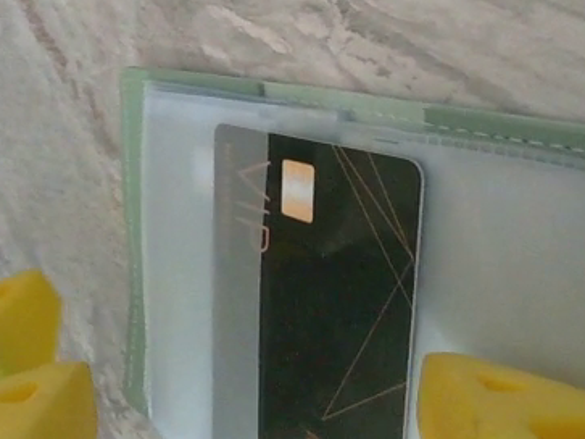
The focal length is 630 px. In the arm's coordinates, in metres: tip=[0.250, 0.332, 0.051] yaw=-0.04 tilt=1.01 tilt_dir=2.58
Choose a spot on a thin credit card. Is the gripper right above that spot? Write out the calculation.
Thin credit card: at (329, 217)
Going straight down, the gripper lands at: (387, 349)
Error right in the picture ≈ -0.012 m
Error up in the picture ≈ 0.023 m
Picture right, in the arm's axes = (cos(yaw), sin(yaw)) = (cos(-0.04), sin(-0.04)) = (0.999, -0.040)
Picture up, in the arm's axes = (-sin(yaw), cos(yaw)) = (0.040, 0.999)
Move = error right × picture right + error up × picture up = -0.012 × (0.999, -0.040) + 0.023 × (0.040, 0.999) = (-0.011, 0.023) m
New position = tip + move = (0.250, 0.332) + (-0.011, 0.023) = (0.239, 0.355) m
Length of the move = √((-0.011)² + 0.023²) = 0.025 m
Lined up (within 0.02 m)? 0.025 ≥ 0.02, so no
